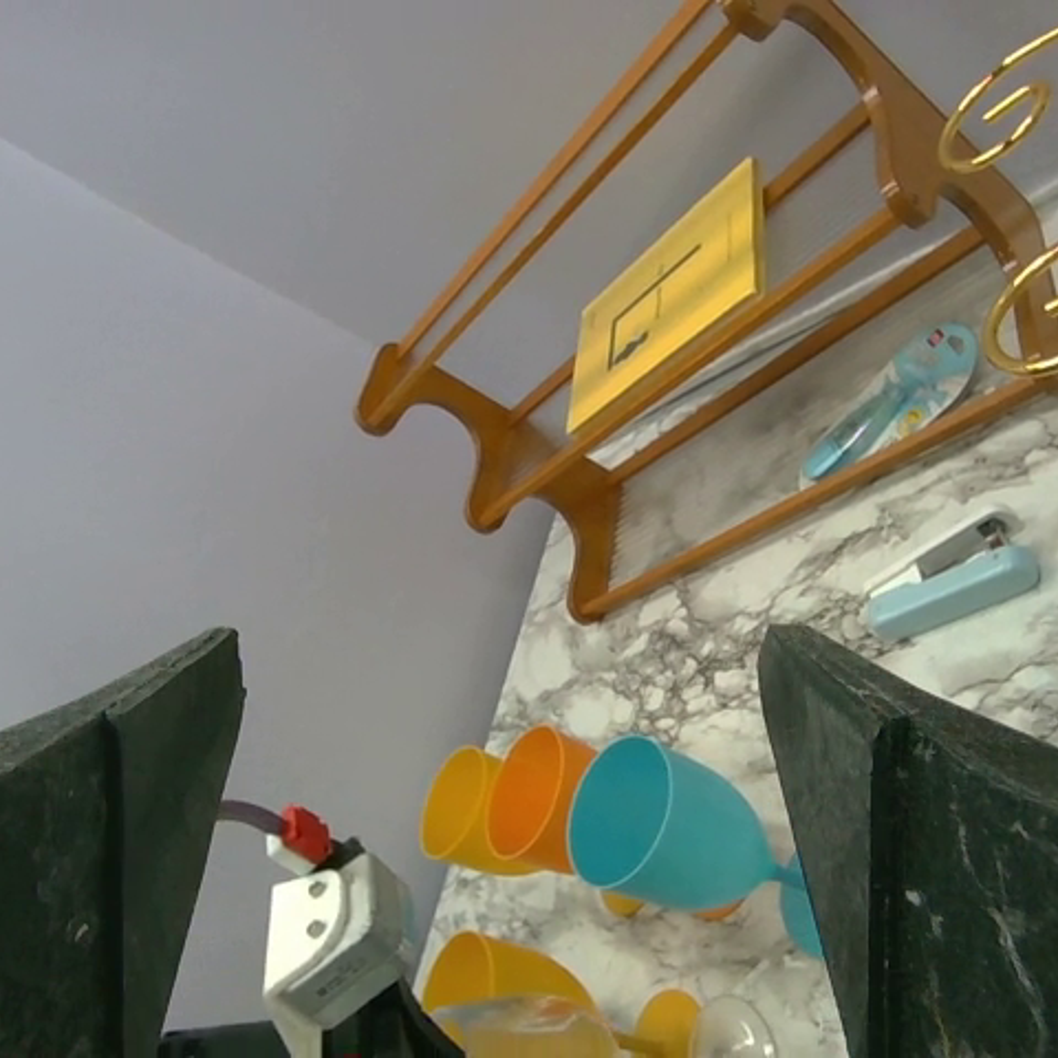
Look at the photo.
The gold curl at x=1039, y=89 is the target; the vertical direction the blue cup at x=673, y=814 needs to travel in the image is up.
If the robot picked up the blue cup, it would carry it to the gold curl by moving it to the right in the frame.
